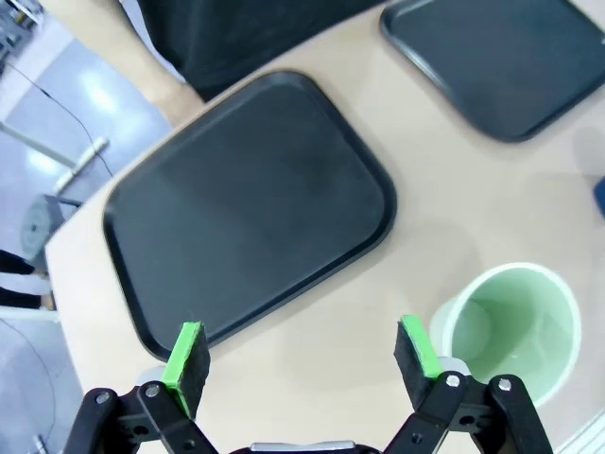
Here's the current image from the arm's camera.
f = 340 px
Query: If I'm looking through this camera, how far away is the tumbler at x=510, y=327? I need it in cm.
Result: 25.3 cm
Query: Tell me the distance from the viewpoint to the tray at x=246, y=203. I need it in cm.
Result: 39.1 cm
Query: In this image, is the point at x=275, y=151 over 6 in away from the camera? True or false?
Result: true
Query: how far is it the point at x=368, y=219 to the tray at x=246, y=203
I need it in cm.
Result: 14.0 cm
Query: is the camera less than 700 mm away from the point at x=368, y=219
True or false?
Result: true
